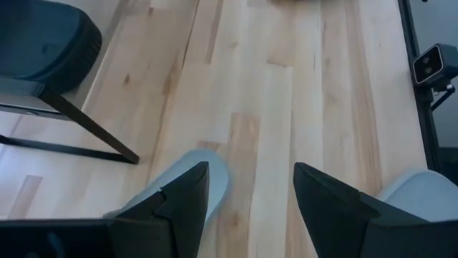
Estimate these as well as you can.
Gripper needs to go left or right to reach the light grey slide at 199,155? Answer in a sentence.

The side of the gripper that the light grey slide at 199,155 is on is the left.

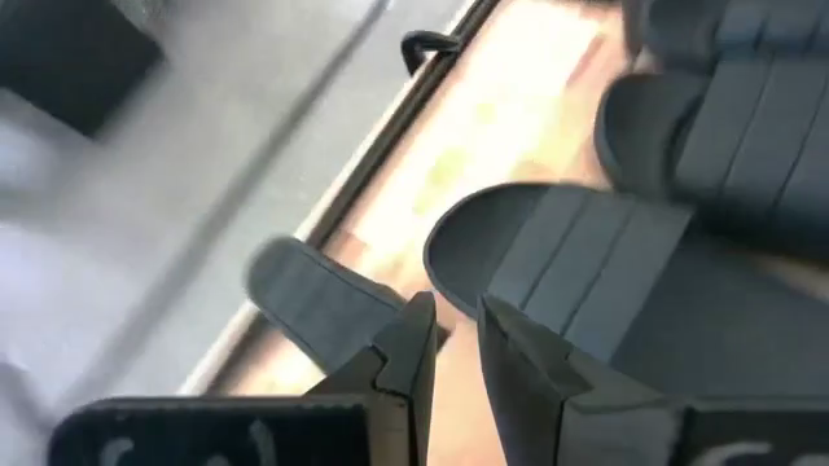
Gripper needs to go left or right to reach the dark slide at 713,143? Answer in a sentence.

The side of the gripper that the dark slide at 713,143 is on is the right.

